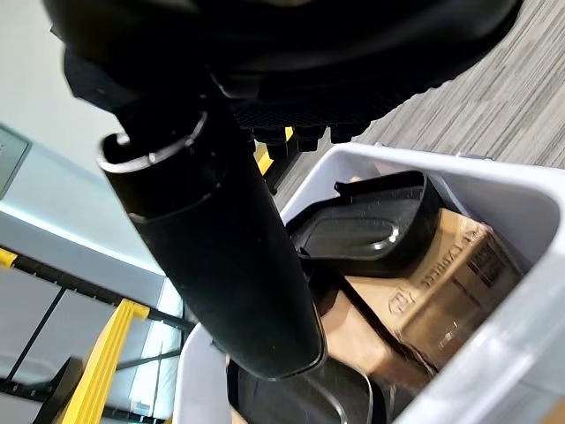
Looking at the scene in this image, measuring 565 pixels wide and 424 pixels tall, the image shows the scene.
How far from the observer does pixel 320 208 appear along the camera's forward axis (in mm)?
437

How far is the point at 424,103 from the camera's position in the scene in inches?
44.41

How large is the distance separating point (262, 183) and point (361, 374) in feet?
0.962

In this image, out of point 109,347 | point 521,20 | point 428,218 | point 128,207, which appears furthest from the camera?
point 521,20

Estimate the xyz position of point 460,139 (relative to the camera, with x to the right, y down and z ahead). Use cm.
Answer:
(59.6, -27.1, 89.0)

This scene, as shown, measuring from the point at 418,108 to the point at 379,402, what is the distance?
3.968ft

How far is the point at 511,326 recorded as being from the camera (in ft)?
0.533

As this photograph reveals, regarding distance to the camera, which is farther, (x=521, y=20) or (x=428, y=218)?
(x=521, y=20)

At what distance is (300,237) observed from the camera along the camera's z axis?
0.431 metres

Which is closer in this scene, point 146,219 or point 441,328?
point 146,219

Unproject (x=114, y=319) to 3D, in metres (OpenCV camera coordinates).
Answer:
(-0.505, 0.299, 0.797)

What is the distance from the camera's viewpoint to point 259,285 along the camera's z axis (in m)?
0.076

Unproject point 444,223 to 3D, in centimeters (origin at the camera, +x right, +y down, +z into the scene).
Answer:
(17.8, 0.3, 29.2)

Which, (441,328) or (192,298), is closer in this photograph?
(192,298)

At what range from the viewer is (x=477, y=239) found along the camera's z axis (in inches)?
10.46

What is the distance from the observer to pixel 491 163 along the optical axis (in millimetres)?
221

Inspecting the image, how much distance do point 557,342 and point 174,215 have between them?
240 millimetres

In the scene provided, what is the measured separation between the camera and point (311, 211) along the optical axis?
1.479 ft

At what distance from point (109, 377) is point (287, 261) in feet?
2.533

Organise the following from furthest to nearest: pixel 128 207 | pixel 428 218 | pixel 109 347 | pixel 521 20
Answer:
1. pixel 521 20
2. pixel 109 347
3. pixel 428 218
4. pixel 128 207

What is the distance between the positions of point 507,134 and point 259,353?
0.984 meters

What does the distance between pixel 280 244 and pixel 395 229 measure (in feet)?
0.823

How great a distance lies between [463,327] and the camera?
30.6 centimetres
